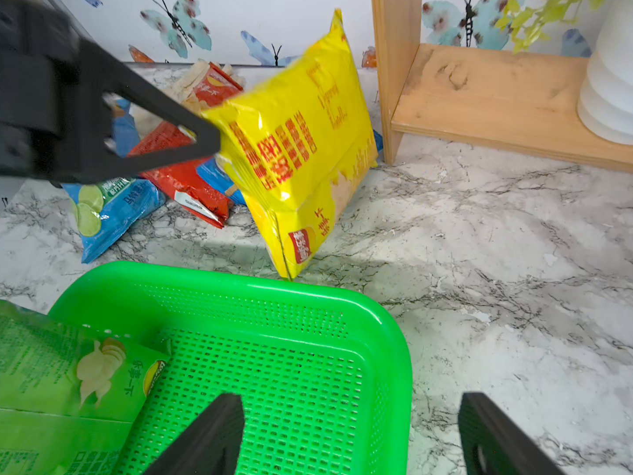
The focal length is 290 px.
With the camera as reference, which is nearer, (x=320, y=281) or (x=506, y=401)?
(x=506, y=401)

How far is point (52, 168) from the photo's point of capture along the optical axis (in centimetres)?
14.1

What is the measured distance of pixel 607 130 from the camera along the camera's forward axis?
281 millimetres

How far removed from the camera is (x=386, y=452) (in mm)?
209

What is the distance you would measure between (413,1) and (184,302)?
419mm

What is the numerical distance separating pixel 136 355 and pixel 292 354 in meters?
0.163

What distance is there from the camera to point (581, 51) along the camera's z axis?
0.422 meters

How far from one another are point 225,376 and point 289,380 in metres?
0.080

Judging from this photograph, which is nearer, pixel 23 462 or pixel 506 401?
pixel 23 462

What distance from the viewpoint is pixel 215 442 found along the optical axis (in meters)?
0.078

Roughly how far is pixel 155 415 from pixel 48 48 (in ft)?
1.145

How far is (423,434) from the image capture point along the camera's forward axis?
0.283 m

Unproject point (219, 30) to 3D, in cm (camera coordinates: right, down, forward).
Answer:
(-18.2, -36.8, 59.3)

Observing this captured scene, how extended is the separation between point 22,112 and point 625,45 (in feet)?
1.339

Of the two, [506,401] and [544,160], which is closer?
[506,401]

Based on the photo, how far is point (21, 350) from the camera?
253 mm

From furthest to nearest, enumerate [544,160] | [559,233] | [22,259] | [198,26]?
[198,26]
[22,259]
[544,160]
[559,233]

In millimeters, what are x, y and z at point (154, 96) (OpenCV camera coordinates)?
(-82, -67, 162)

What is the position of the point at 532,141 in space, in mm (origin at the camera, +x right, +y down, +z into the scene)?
(244, -101, 313)

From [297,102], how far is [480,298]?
0.278 m

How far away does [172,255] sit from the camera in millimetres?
454

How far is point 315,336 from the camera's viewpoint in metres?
0.333

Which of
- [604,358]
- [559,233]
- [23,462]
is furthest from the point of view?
[559,233]
